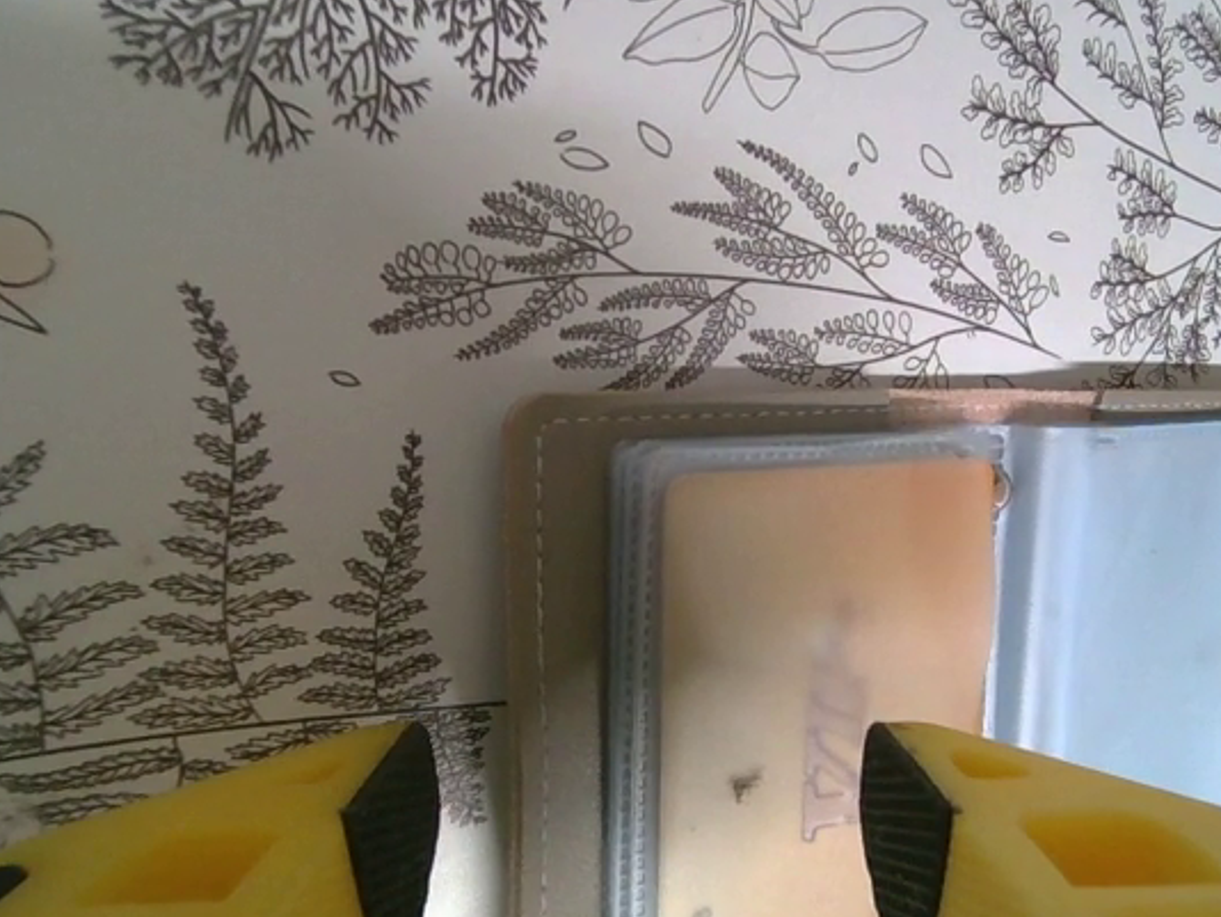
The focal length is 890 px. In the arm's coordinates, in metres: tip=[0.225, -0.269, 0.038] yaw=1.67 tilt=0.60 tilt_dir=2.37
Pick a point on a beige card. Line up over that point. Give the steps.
Beige card: at (808, 666)
Going straight down, the gripper lands at: (589, 715)
Gap right in the image ≈ 0.031 m
Gap up in the image ≈ 0.002 m
Image right, in the arm's axes = (cos(yaw), sin(yaw)) = (cos(1.67), sin(1.67)) = (-0.099, 0.995)
Image up, in the arm's axes = (-sin(yaw), cos(yaw)) = (-0.995, -0.099)
Move = gap right × image right + gap up × image up = 0.031 × (-0.099, 0.995) + 0.002 × (-0.995, -0.099) = (-0.005, 0.031) m
New position = tip + move = (0.225, -0.269) + (-0.005, 0.031) = (0.220, -0.238) m
Distance to move = √((-0.005)² + 0.031²) = 0.031 m
Lined up before the move (within 0.02 m)? 0.031 ≥ 0.02, so no
